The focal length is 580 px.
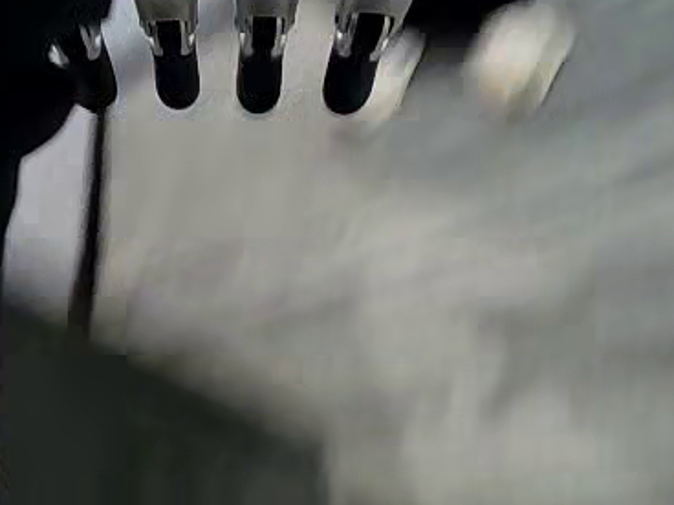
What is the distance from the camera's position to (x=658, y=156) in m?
0.72

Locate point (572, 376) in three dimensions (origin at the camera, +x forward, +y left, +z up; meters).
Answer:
(0.612, -0.218, -0.118)

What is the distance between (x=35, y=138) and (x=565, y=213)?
71.4cm

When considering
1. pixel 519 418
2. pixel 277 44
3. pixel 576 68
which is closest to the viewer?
pixel 277 44

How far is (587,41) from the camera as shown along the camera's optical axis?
2.805 ft

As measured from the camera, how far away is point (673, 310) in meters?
0.62

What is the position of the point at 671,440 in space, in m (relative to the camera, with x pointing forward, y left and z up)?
(0.558, -0.275, -0.158)

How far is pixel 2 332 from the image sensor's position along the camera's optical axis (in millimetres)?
209

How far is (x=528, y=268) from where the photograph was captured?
691mm

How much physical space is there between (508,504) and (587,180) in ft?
1.22

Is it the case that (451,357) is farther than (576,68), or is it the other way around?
(576,68)

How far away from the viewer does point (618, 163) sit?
0.73 meters

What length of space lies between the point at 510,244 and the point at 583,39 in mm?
342

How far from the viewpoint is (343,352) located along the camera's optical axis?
0.71m

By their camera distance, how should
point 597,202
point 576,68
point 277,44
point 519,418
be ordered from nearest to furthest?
point 277,44
point 519,418
point 597,202
point 576,68

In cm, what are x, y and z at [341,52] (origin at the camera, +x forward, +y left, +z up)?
(15.6, -0.1, 5.4)

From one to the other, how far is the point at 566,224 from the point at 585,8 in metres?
0.38

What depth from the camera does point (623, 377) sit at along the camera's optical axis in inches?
23.50

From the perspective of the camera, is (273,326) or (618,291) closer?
(618,291)

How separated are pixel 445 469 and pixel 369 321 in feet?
0.61

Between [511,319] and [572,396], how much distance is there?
0.313ft

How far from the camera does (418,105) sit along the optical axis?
89.7cm

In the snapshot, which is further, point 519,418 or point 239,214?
point 239,214
